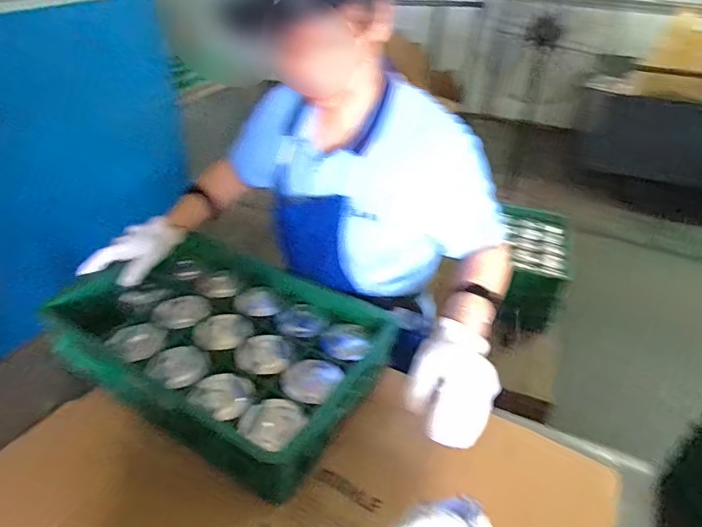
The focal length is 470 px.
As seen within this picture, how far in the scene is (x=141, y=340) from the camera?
762mm

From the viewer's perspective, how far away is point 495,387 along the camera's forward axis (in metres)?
0.672

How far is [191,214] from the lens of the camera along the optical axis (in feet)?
3.021

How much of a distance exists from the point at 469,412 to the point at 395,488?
0.144 m

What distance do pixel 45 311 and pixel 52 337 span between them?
0.157ft

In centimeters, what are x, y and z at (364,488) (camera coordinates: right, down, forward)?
(1.8, 30.7, 64.4)

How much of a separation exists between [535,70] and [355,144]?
198.4 centimetres

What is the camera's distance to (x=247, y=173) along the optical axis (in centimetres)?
95.1

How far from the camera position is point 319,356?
74.2 centimetres

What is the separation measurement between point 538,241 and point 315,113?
154.3 cm

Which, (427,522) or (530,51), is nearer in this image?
(427,522)

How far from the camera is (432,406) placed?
2.086ft

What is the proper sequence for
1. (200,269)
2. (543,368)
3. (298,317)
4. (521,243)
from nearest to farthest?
(298,317), (200,269), (543,368), (521,243)

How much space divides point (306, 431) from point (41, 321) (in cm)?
53.3

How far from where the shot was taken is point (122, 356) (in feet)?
2.471

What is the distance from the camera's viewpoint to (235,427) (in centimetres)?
64.1

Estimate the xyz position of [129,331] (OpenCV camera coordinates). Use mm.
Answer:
(-367, 112, 783)

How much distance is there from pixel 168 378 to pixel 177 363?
2.4 centimetres

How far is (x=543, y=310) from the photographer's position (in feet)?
6.293

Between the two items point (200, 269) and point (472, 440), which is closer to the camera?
point (472, 440)

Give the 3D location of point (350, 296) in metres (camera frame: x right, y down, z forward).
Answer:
(-0.002, 0.062, 0.876)

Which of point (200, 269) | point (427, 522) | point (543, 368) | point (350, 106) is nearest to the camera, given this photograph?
point (427, 522)

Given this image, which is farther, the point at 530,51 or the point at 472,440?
the point at 530,51
